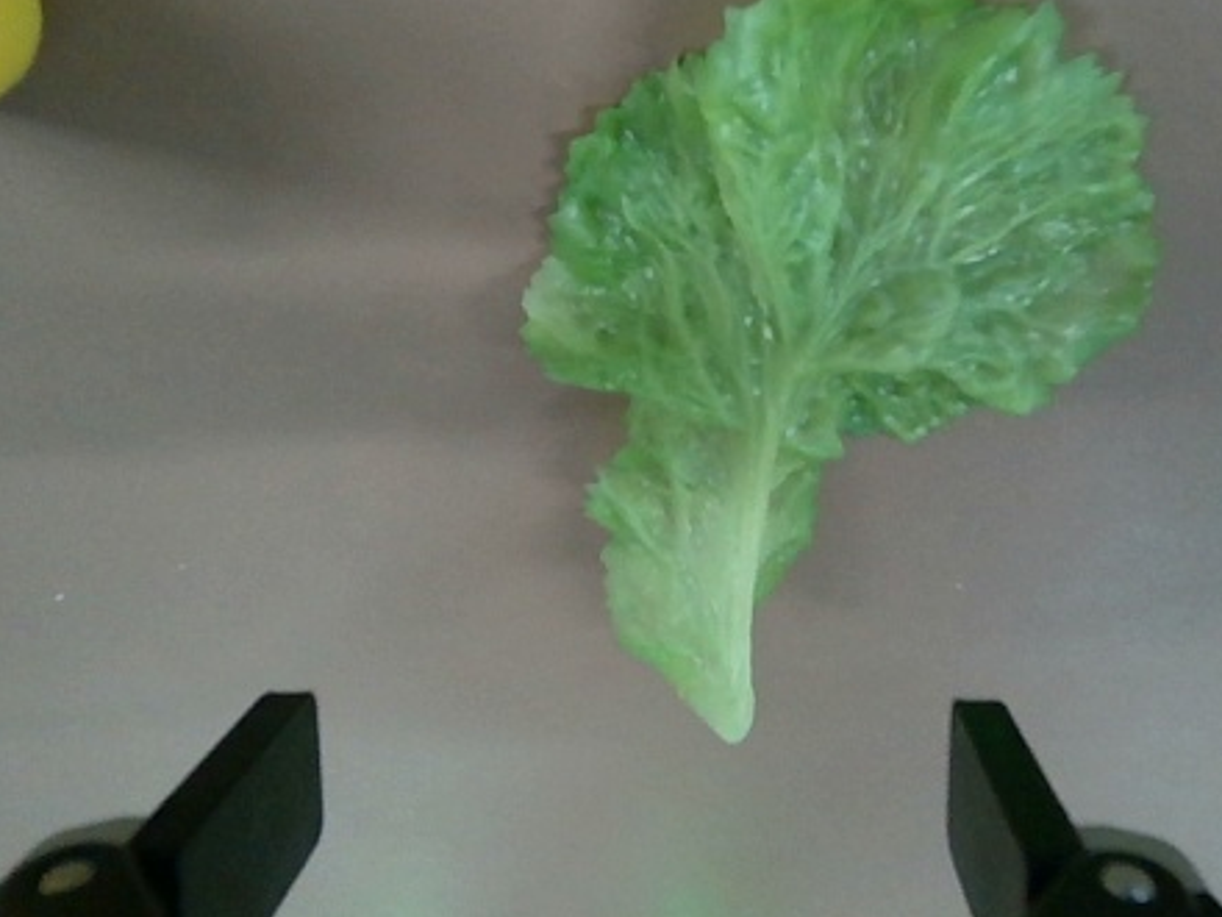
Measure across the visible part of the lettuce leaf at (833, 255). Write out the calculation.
Actual size ≈ 13.8 cm
Opposite edges: (590, 512), (1059, 19)
Size in pixels = √((1059 - 590)² + (512 - 19)²) = 680 px
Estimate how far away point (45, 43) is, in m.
0.19
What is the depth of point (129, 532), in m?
0.27
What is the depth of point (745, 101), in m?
0.17
